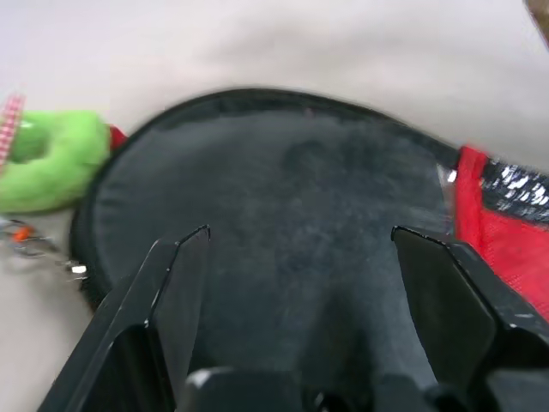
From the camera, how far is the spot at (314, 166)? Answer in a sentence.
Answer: From the lens, the spot at (314, 166) is about 169 millimeters away.
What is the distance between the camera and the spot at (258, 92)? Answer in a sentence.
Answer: The spot at (258, 92) lies at roughly 203 millimeters from the camera.
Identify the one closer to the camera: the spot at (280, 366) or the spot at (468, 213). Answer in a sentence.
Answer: Out of the spot at (280, 366) and the spot at (468, 213), closest to the camera is the spot at (280, 366).
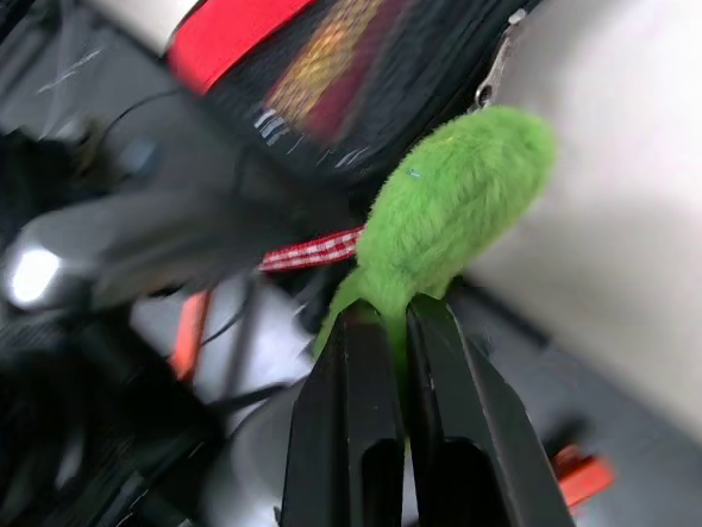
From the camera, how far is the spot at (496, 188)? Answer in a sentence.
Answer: From the lens, the spot at (496, 188) is about 83 millimeters away.
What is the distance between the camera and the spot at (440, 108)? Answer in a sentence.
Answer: The spot at (440, 108) lies at roughly 172 millimeters from the camera.
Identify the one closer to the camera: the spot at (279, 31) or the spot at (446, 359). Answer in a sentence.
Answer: Out of the spot at (279, 31) and the spot at (446, 359), closest to the camera is the spot at (446, 359).
